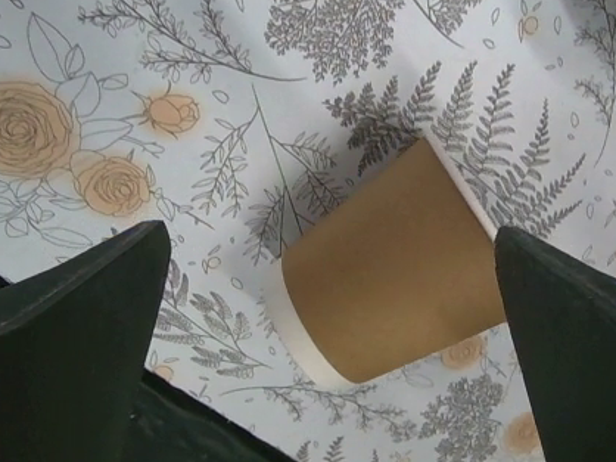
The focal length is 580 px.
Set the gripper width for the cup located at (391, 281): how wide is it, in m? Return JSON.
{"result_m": 0.065}
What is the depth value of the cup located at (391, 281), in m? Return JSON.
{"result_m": 0.208}
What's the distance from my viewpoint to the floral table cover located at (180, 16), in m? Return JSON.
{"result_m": 0.217}
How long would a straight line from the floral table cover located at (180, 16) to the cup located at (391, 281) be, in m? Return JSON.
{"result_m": 0.125}
